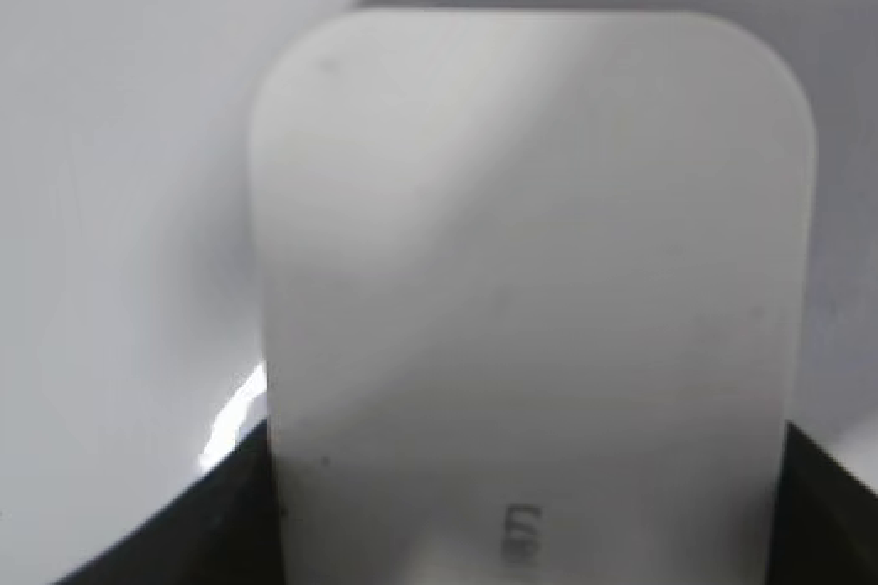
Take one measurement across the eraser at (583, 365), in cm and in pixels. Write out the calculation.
Actual size ≈ 6.0 cm
Edge pixels: (266, 365), (793, 365)
Size in pixels = 793 - 266 = 527 px
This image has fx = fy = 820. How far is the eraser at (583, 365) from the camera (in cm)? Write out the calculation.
Depth = focal length * actual size / size in pixels = 820 * 6.0 / 527 = 9.3 cm
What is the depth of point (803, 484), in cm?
9.3
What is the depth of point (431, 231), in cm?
9.1
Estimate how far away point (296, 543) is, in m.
0.10
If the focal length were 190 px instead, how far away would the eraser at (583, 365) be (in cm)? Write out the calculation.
Depth = focal length * actual size / size in pixels = 190 * 6.0 / 527 = 2.2 cm
